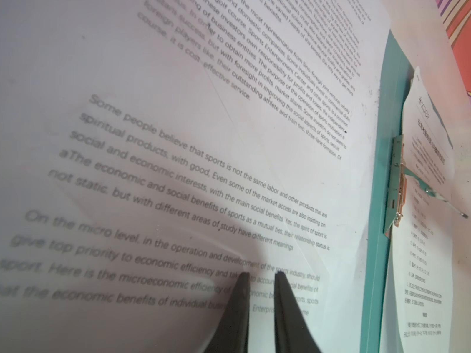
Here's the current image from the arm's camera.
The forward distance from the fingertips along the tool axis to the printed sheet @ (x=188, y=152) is 20 millimetres.
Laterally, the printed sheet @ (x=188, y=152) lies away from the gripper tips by 29 millimetres left.
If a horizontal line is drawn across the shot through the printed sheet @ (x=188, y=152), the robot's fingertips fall below it.
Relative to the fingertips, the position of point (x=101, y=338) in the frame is lower.
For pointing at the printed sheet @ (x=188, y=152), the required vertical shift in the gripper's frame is up.
